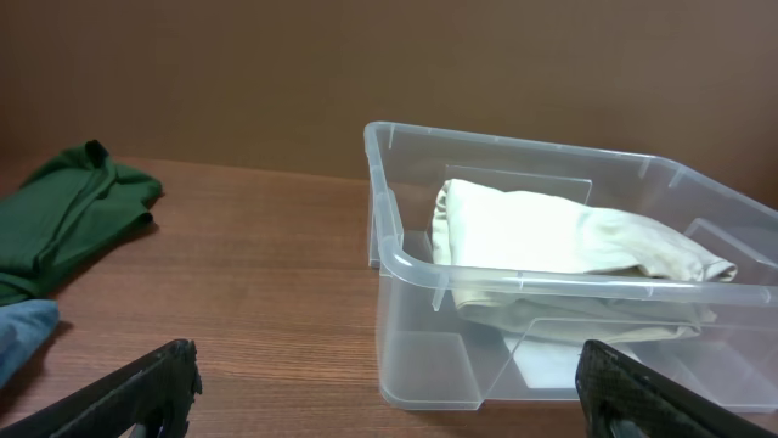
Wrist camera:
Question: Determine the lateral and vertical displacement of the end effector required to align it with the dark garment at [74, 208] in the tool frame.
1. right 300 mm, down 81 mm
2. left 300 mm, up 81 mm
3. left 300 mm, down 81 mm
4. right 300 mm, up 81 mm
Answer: 3

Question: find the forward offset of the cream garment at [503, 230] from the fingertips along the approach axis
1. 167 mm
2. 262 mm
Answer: 2

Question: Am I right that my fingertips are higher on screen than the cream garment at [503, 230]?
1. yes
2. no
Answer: 2

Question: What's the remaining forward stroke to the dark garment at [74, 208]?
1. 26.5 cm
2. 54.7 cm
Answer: 1

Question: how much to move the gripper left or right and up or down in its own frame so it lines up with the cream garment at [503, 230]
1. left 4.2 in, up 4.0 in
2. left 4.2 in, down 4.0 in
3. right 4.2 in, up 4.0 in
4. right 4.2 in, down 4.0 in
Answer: 4

